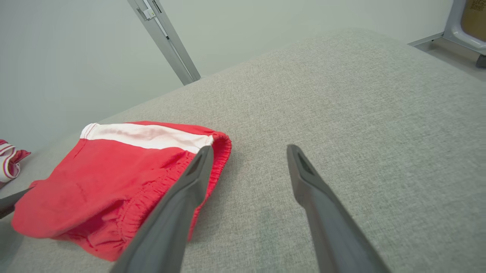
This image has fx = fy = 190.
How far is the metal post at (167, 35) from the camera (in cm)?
58.7
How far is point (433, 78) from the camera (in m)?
0.19
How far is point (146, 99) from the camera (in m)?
0.66
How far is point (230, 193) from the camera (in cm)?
16.6
